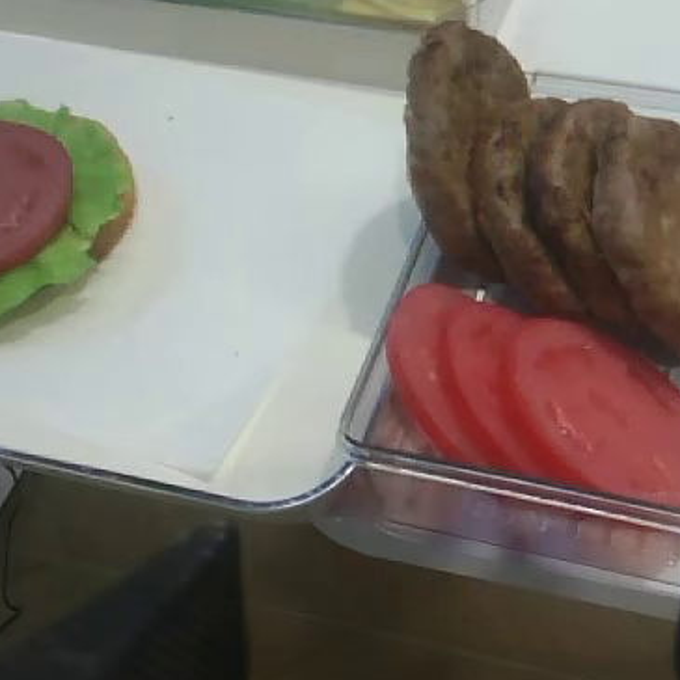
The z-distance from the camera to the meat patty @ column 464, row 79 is 316 millimeters.
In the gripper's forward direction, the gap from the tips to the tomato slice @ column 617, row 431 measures 147 millimeters.
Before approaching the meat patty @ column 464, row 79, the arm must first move 1 millimeter right and 56 millimeters up.
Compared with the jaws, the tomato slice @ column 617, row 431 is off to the right.
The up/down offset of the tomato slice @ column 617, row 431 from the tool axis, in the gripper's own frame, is 41 millimeters down.
